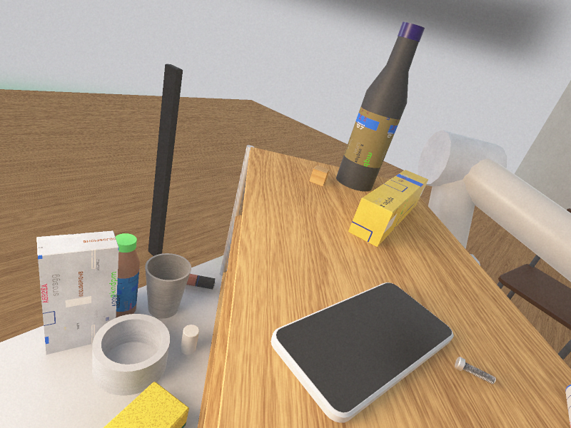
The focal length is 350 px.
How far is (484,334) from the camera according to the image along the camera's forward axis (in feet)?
1.018

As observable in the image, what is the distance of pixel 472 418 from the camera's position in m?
0.230

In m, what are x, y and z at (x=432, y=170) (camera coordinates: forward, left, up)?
(0.671, -0.280, 0.082)

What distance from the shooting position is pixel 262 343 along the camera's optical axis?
239mm

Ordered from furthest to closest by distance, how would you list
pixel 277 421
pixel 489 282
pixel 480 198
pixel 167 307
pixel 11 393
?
pixel 480 198 → pixel 167 307 → pixel 11 393 → pixel 489 282 → pixel 277 421

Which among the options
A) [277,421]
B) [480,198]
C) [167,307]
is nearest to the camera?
[277,421]

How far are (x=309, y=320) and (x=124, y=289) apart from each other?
1.253 feet

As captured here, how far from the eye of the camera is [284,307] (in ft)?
0.904

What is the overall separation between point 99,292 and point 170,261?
5.41 inches

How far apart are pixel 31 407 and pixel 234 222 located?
372 millimetres

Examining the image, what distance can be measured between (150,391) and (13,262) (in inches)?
68.03

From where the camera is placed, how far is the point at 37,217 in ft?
6.746

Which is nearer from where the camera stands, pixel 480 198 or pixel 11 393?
pixel 11 393

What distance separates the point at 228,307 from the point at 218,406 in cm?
13.0

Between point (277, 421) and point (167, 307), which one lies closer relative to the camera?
point (277, 421)

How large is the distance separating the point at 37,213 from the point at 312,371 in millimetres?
2390

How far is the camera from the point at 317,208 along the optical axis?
448 millimetres

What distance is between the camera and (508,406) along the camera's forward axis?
24.6cm

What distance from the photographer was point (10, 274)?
1654 mm

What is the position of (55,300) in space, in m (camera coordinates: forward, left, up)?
(0.443, 0.289, -0.109)

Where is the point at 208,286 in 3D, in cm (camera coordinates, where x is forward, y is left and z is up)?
(66.0, 14.3, -13.5)

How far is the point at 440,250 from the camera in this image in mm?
434
